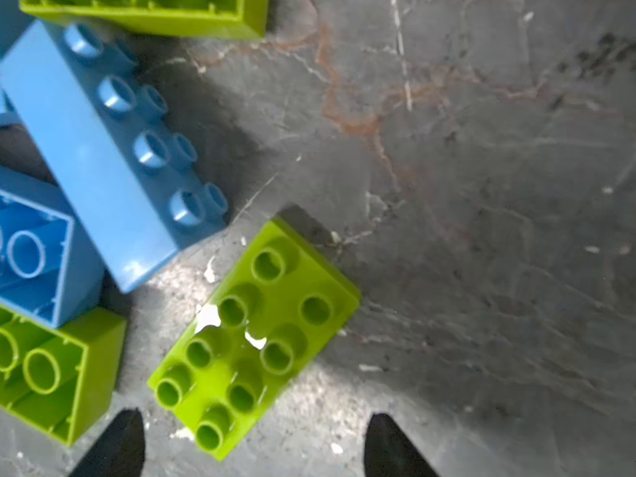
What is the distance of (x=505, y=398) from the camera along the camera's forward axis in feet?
0.387

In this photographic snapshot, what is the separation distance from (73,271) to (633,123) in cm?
14.3

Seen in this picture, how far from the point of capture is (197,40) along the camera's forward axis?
0.111 metres

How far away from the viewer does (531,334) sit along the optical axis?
11.4cm

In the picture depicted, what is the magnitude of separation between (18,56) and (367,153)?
0.300 ft

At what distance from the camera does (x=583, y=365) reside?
114 millimetres

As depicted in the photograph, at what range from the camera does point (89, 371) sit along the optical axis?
113mm

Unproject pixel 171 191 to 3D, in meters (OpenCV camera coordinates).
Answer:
(-0.037, -0.011, 0.099)

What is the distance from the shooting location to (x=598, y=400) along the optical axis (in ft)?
0.376

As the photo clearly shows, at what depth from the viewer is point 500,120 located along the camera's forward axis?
4.14 inches

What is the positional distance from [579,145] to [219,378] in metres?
0.106

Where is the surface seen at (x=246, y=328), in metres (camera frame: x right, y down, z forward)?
(-0.020, 0.023, 0.112)

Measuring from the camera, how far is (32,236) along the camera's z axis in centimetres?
10.6

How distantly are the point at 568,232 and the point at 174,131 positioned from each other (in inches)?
4.21

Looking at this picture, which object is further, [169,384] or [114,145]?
[169,384]

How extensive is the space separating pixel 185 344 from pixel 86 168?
54mm

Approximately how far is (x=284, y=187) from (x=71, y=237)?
59mm

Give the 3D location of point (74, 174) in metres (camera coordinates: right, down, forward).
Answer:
(-0.059, -0.014, 0.091)

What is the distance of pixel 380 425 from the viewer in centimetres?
9.2

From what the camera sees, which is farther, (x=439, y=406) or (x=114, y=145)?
(x=439, y=406)

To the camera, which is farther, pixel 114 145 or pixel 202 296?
pixel 202 296
